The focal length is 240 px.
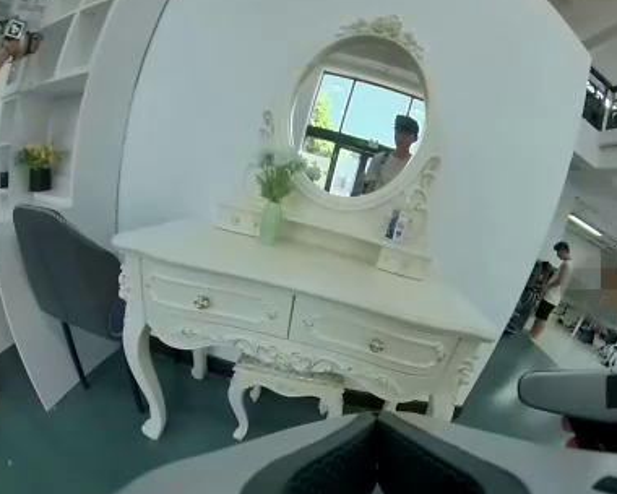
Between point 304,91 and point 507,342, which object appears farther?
point 507,342

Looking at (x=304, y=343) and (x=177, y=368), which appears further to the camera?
(x=177, y=368)

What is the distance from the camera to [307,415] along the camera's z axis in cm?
94.7

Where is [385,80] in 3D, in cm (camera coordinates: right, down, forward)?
(24.3, -61.0, 79.2)

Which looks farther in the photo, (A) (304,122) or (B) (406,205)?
(A) (304,122)

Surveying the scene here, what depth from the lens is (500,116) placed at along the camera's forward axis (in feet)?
2.310

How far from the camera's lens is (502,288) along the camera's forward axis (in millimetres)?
819

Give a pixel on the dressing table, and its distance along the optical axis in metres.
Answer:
[353,338], 0.511 metres

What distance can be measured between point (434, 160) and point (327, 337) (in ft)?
2.254

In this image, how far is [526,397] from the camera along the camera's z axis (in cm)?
9.6

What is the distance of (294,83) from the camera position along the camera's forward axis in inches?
31.66

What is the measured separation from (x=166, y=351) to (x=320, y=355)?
3.422 feet

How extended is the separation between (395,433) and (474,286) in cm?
100.2

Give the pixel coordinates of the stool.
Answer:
[280, 368]

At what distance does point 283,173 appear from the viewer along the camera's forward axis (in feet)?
2.309

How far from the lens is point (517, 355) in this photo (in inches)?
68.78

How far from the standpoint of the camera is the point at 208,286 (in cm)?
54.9

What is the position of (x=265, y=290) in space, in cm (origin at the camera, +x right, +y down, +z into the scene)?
(-9.5, 9.2, 53.7)

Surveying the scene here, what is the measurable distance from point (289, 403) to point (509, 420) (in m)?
1.415
